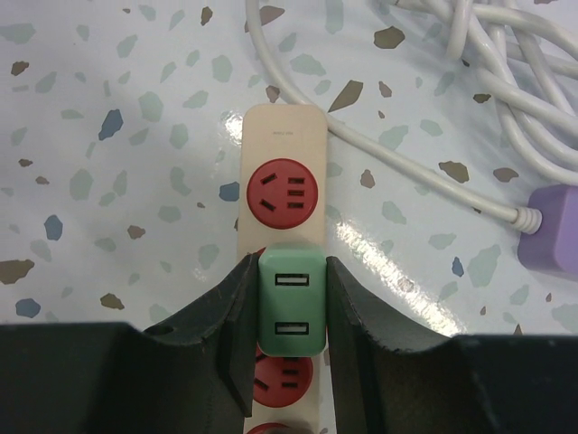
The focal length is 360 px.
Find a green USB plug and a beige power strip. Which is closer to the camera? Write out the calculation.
Green USB plug: at (292, 268), depth ≈ 12.9 cm
Beige power strip: at (277, 131), depth ≈ 18.7 cm
Depths: 12.9 < 18.7
Answer: green USB plug
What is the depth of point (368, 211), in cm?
21.1
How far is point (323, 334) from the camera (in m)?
0.07
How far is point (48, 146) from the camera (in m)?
0.22
